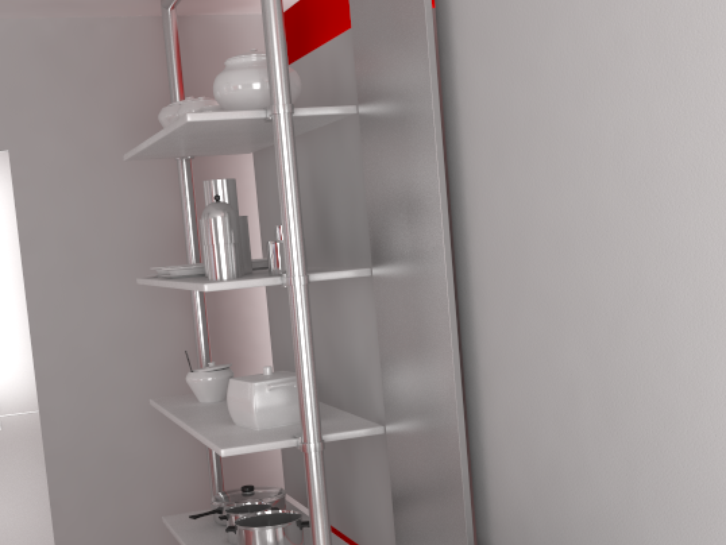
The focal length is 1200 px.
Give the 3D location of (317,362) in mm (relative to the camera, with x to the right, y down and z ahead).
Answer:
(-176, 351, 4664)

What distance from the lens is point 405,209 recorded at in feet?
11.1

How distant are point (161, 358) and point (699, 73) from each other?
152 inches

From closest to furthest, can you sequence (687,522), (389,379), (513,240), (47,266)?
(687,522) → (513,240) → (389,379) → (47,266)

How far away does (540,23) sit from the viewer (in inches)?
106

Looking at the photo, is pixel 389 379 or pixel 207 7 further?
pixel 207 7

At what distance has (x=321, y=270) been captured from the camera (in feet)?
13.0

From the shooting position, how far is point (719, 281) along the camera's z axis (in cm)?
212

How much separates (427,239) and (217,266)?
0.88 m

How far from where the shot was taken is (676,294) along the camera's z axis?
7.39 ft

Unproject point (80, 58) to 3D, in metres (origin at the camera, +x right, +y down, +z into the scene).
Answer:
(-1.26, -0.95, 5.49)

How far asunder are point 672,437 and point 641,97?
0.66 meters

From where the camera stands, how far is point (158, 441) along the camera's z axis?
5.60 m

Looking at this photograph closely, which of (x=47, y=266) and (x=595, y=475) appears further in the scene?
(x=47, y=266)

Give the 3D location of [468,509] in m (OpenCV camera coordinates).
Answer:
(0.28, 0.64, 3.18)

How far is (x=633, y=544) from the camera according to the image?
8.13 ft

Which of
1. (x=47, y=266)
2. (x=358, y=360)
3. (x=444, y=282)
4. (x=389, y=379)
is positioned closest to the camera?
(x=444, y=282)

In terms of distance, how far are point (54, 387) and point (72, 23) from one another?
1633 millimetres

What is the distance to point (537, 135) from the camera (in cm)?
274

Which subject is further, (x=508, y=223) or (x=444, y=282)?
(x=444, y=282)

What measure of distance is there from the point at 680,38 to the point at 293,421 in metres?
2.21

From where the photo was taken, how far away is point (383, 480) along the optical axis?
4.03m

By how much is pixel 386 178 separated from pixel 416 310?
0.41 meters
